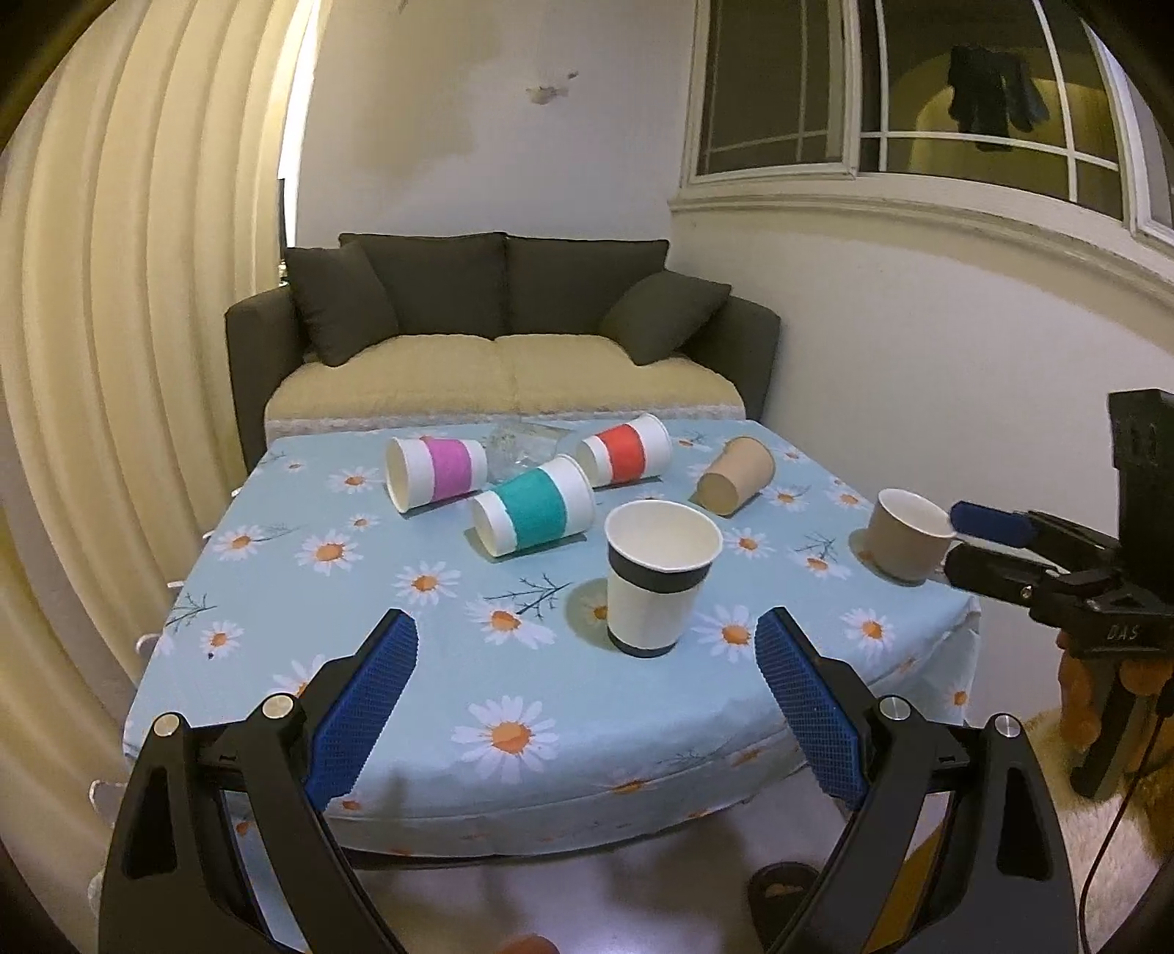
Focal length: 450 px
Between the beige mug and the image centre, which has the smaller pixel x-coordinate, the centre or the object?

the centre

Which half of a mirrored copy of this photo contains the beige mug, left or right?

left

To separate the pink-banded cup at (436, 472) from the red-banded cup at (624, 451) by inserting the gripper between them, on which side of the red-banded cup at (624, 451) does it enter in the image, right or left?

left

